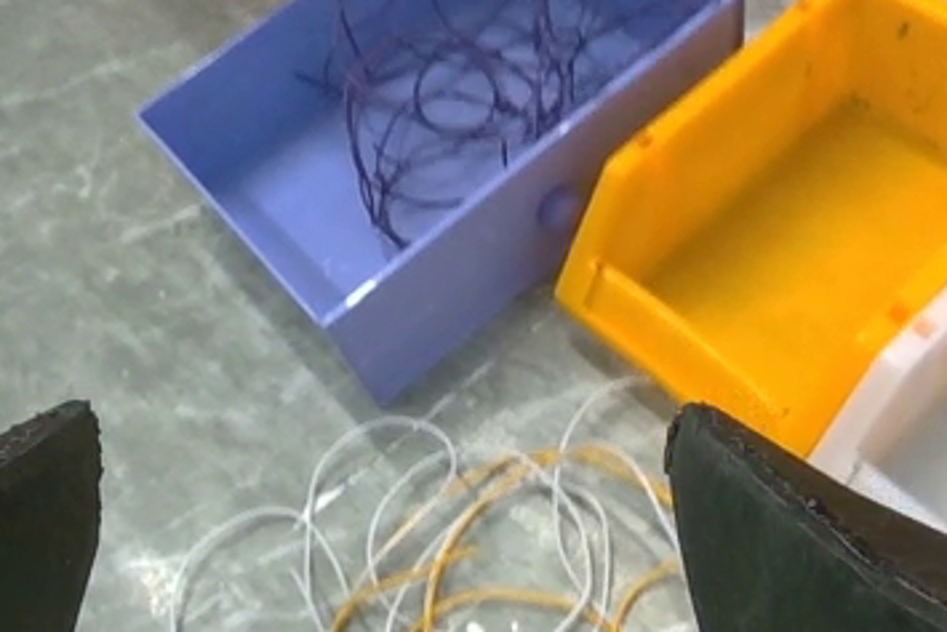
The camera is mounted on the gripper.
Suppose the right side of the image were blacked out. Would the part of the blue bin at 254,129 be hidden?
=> no
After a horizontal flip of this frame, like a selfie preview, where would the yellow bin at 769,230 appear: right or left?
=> left
